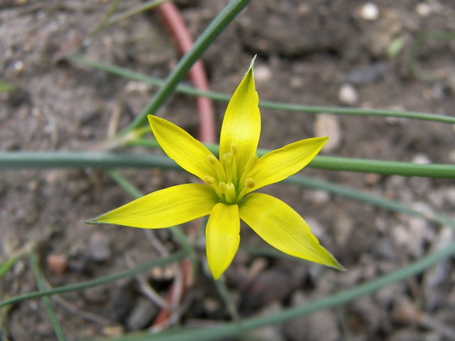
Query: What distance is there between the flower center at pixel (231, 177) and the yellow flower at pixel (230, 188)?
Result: I get 0.2 cm.
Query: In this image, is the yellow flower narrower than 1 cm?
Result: no
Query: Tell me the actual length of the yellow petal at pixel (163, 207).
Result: close to 1.2 cm
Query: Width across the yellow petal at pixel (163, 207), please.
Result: About 0.3 cm.
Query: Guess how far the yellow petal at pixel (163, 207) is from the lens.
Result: About 3.8 cm from the camera.
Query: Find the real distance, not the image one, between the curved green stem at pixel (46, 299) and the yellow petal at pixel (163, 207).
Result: About 1.9 cm.
